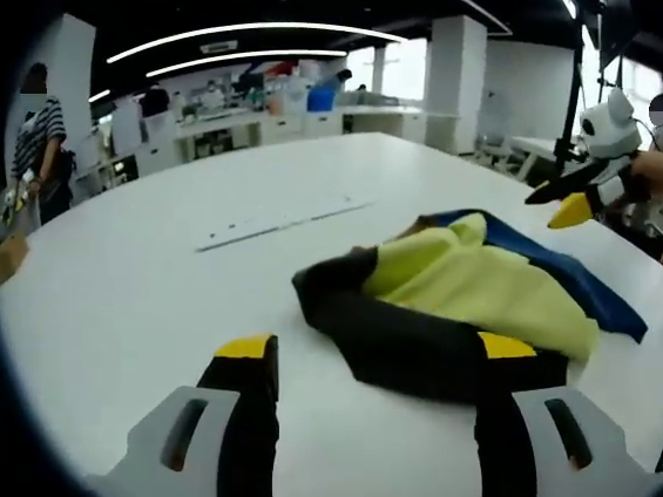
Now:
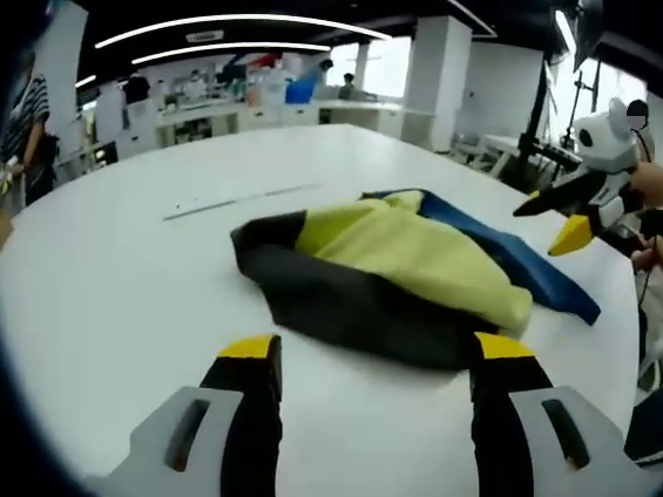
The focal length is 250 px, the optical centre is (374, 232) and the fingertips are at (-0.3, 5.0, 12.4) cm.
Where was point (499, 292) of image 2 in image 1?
[579, 331]
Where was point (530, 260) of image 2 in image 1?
[590, 284]
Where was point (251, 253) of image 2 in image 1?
[319, 302]
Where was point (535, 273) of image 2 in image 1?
[595, 297]
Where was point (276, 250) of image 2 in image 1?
[347, 297]
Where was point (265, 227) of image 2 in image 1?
[332, 270]
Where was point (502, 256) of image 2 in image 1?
[573, 286]
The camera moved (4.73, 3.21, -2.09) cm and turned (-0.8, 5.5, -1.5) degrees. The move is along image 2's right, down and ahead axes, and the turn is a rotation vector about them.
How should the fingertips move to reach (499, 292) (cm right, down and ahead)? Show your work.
Same point in image 1: (579, 331)
Lens distortion: too large to triangulate
Depth by eye ≈ 17.1 cm
Right of the camera ≈ 9.6 cm
Down from the camera ≈ 4.6 cm
From the fingertips = (right, down, depth) - fingertips = (9.6, 4.6, 17.1) - (-0.3, 5.0, 12.4) = (9.9, -0.4, 4.7) cm
Between the fingers? no
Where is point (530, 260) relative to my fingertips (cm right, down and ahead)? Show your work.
Same point in image 1: (590, 284)
Lens distortion: too large to triangulate
Depth by eye ≈ 25.1 cm
Right of the camera ≈ 18.4 cm
Down from the camera ≈ 3.3 cm
From the fingertips = (right, down, depth) - fingertips = (18.4, 3.3, 25.1) - (-0.3, 5.0, 12.4) = (18.7, -1.7, 12.7) cm
Between the fingers? no
